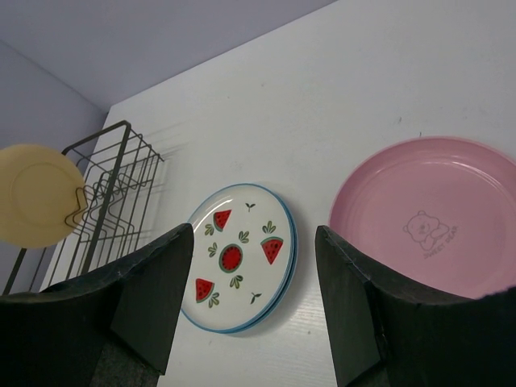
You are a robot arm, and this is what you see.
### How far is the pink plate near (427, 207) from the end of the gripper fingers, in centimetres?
26.2

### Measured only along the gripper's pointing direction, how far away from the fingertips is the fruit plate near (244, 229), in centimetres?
17.2

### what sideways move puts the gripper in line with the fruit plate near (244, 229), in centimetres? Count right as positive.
-2.5

